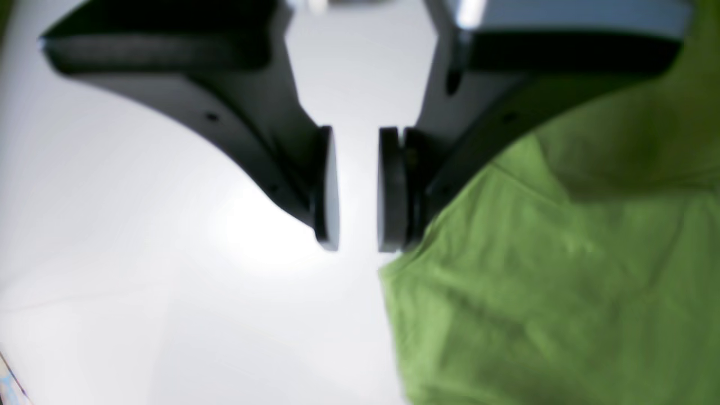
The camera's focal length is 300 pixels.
Input: Give the pixel coordinates of the green T-shirt. If something is missing from the image, reply 'absent'.
Output: 551,292
Input: Checking: how far is the surface at 670,321 from my camera right now?
Output: 16.3 cm
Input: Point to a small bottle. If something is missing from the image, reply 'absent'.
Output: absent
Input: Checking: how far is the surface at 215,352 from the white table located at 141,252? If something is missing from the image, reply 'absent'.
Output: 14.1 cm
